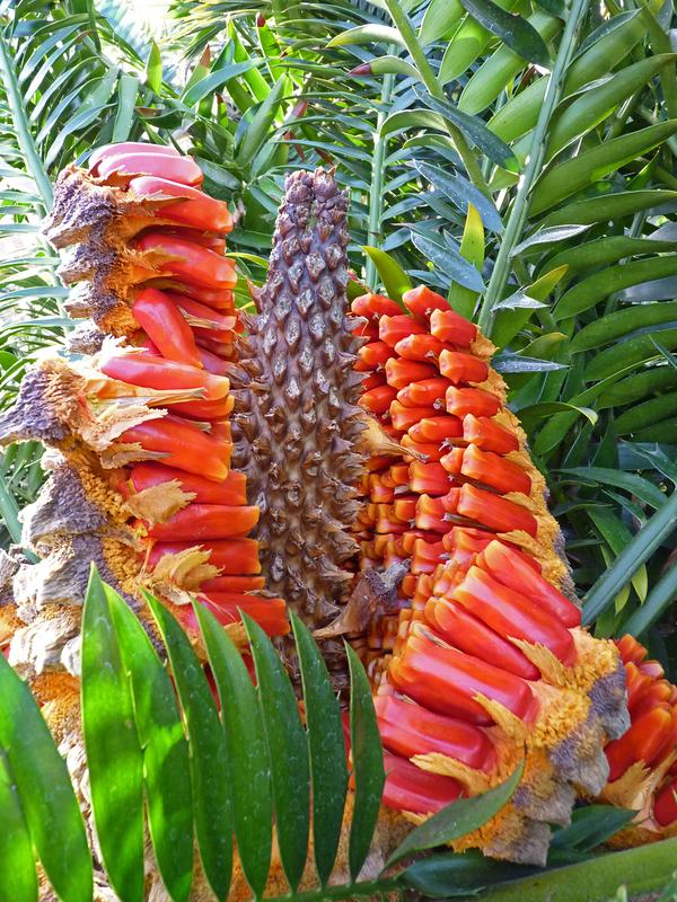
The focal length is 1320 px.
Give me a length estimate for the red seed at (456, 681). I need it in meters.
0.059 m
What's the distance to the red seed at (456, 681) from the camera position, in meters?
0.523 m
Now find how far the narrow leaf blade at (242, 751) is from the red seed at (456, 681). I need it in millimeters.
98 mm
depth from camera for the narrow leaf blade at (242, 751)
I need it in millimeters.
470 mm
